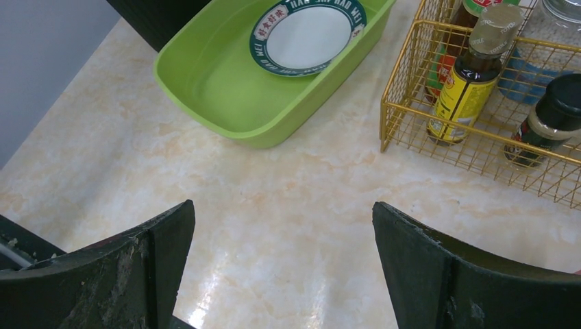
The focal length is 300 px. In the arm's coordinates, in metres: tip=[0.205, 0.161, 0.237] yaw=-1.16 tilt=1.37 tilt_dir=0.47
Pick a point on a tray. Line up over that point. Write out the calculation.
Tray: at (253, 104)
Where the gripper would land: (335, 275)
Error right in the picture ~ -0.115 m
Error up in the picture ~ 0.267 m
Picture right, in the arm's axes = (cos(yaw), sin(yaw)) = (cos(-1.16), sin(-1.16)) = (0.399, -0.917)
Picture up, in the arm's axes = (-sin(yaw), cos(yaw)) = (0.917, 0.399)
Move = error right * picture right + error up * picture up = -0.115 * (0.399, -0.917) + 0.267 * (0.917, 0.399) = (0.199, 0.212) m
New position = tip + move = (0.205, 0.161) + (0.199, 0.212) = (0.404, 0.373) m
Distance to move = sqrt(0.199**2 + 0.212**2) = 0.291 m
Lined up already (within 0.02 m)? 0.291 >= 0.02, so no
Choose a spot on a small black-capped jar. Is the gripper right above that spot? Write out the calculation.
Small black-capped jar: at (551, 125)
Where the gripper would land: (335, 275)
Error right in the picture ~ 0.198 m
Error up in the picture ~ 0.092 m
Picture right, in the arm's axes = (cos(yaw), sin(yaw)) = (cos(-1.16), sin(-1.16)) = (0.399, -0.917)
Picture up, in the arm's axes = (-sin(yaw), cos(yaw)) = (0.917, 0.399)
Move = error right * picture right + error up * picture up = 0.198 * (0.399, -0.917) + 0.092 * (0.917, 0.399) = (0.163, -0.145) m
New position = tip + move = (0.205, 0.161) + (0.163, -0.145) = (0.368, 0.016) m
Distance to move = sqrt(0.163**2 + (-0.145)**2) = 0.218 m
Lined up (within 0.02 m)? 0.218 >= 0.02, so no
